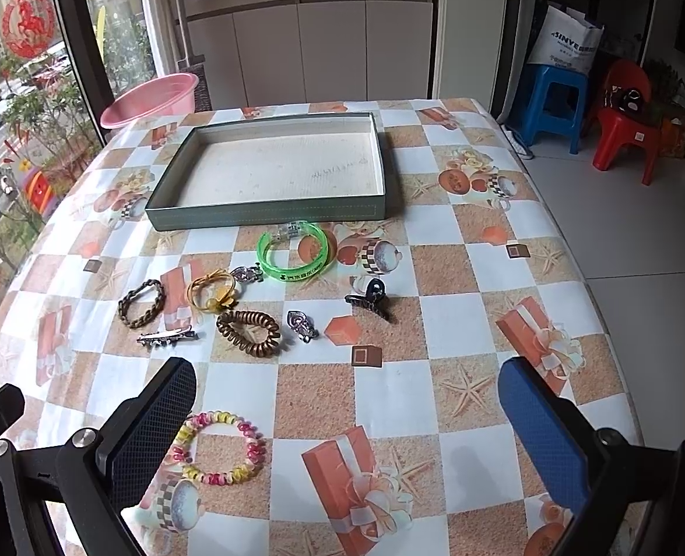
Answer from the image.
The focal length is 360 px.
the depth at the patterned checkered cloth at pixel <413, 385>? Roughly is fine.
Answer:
Looks like 0.28m.
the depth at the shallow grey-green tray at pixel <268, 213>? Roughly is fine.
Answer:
Looks like 0.39m.
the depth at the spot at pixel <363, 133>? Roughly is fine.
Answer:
Looks like 0.52m.
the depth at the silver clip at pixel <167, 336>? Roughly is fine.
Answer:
Looks like 0.31m.
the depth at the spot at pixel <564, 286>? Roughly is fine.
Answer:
Looks like 0.32m.
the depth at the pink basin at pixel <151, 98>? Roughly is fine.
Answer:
Looks like 1.15m.
